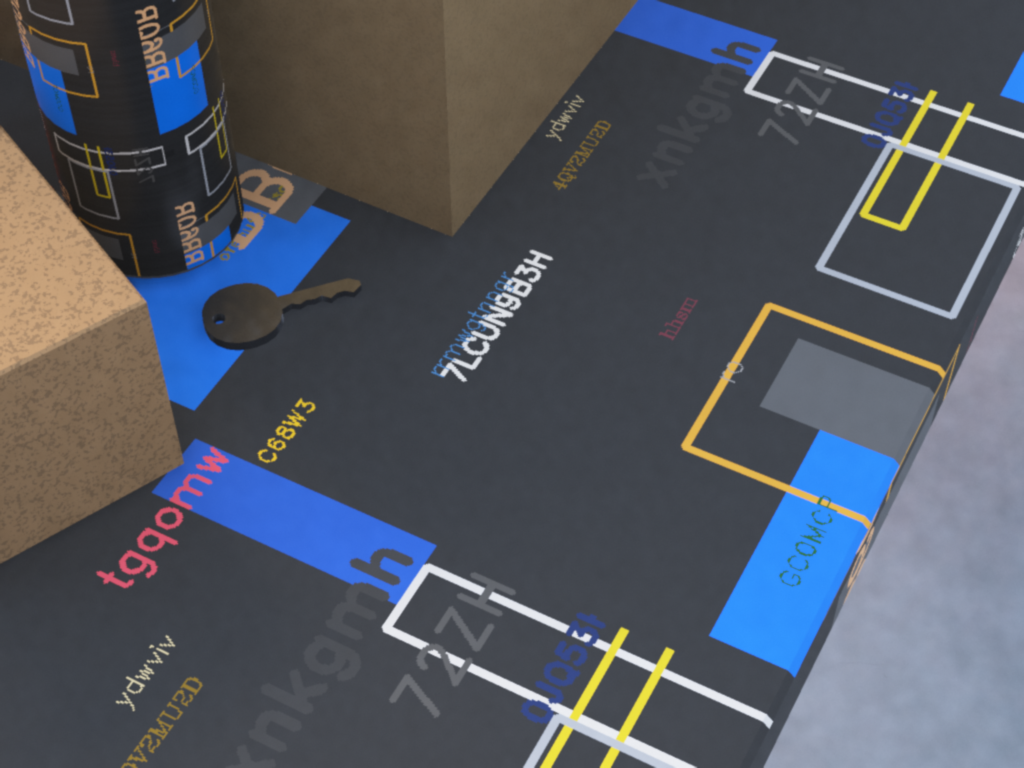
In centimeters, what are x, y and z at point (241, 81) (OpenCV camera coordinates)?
(-8.4, -9.4, 56.6)

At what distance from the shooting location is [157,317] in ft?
1.797

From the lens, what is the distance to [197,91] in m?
0.511

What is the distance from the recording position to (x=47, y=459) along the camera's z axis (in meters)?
0.475

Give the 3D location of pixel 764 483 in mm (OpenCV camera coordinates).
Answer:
(70, 28, 508)

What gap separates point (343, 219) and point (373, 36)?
0.235 ft

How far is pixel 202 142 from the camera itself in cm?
52.5

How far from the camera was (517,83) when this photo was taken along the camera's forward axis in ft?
1.869

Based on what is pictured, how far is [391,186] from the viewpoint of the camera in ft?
1.857

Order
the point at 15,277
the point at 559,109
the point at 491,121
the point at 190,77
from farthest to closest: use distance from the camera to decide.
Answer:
the point at 559,109
the point at 491,121
the point at 190,77
the point at 15,277

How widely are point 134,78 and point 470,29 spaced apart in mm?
96

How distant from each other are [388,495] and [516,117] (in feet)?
0.464

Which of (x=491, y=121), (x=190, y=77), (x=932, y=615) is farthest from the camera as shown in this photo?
(x=932, y=615)

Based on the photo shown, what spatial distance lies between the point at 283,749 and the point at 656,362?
16.1 cm

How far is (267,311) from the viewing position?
1.787 feet

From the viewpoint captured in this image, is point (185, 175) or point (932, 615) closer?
point (185, 175)

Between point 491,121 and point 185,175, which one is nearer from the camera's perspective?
point 185,175

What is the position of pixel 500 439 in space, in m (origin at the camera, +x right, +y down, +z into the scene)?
(-0.003, 0.016, 0.518)

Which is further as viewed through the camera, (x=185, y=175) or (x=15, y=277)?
(x=185, y=175)

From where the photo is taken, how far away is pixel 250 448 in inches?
20.32

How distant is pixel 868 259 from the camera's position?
0.562 meters

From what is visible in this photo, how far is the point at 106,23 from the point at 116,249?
0.284 ft

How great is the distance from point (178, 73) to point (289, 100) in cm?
6.5
